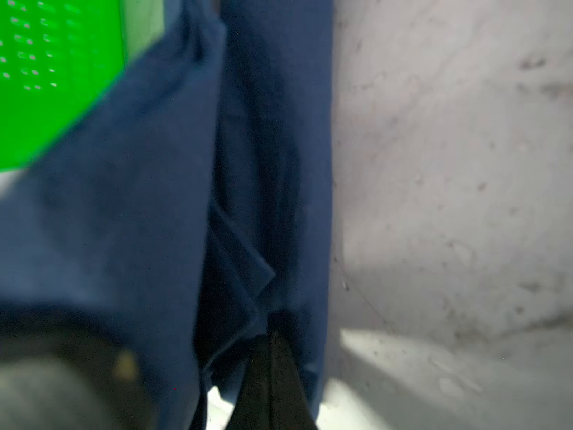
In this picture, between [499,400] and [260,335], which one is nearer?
[499,400]

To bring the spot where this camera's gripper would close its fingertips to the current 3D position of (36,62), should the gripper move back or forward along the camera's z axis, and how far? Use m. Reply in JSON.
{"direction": "forward", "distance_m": 0.034}

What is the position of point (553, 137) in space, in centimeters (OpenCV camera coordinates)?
(5.2, -1.4, 5.1)

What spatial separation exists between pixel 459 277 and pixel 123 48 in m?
0.228

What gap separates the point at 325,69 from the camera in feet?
0.235

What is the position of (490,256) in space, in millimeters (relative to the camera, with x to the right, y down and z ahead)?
(47, 9, 61)

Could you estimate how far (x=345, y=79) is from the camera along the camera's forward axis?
7.2 centimetres

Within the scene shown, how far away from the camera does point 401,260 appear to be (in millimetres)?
73

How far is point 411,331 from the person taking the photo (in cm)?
7.5

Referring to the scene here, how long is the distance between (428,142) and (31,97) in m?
0.209

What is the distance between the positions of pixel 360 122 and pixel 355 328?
6.3 centimetres

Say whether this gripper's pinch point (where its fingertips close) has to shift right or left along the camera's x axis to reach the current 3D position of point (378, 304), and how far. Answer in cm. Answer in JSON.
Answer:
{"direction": "right", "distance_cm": 3.7}

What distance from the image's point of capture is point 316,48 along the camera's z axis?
0.071 metres

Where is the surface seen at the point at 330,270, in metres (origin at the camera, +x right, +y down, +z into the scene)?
(0.015, 0.018, 0.086)

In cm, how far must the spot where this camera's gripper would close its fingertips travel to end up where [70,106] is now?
18.5

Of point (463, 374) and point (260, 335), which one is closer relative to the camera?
point (463, 374)

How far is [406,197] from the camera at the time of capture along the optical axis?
6.9 centimetres

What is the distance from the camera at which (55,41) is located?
13.1cm

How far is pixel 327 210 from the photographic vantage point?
0.081m

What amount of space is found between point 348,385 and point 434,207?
0.066 meters

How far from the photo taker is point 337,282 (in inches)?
3.39

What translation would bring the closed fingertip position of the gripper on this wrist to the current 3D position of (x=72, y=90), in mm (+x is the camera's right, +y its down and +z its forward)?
(-132, -124, 50)

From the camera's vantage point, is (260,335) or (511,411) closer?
(511,411)
